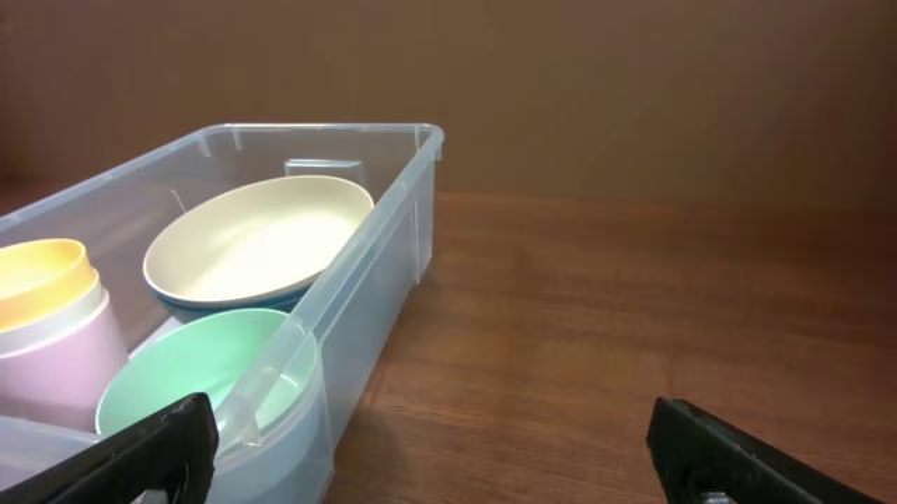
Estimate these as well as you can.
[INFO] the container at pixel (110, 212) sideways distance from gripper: left by 11 inches
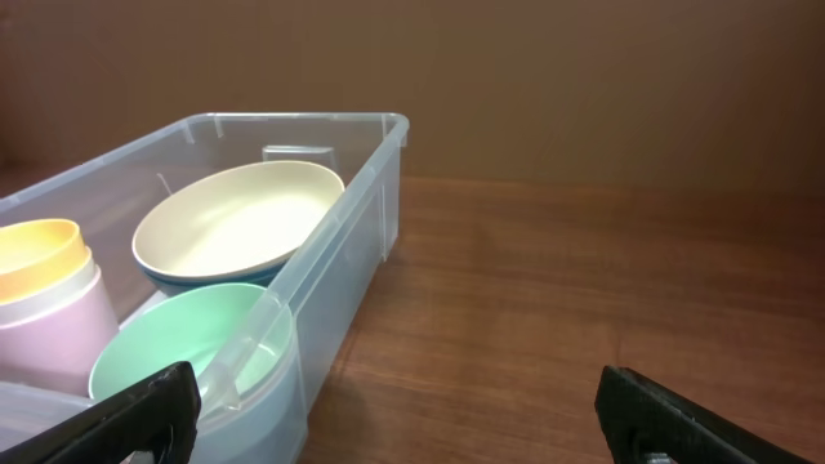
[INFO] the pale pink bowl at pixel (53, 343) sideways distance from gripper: left by 9 inches
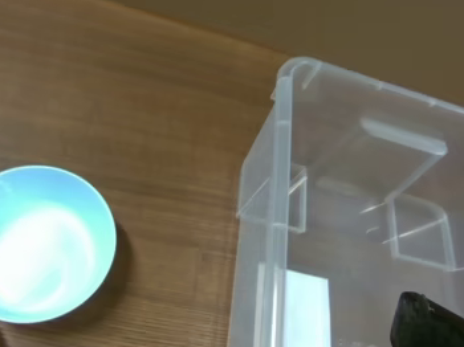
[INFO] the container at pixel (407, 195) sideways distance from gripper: right by 9 inches
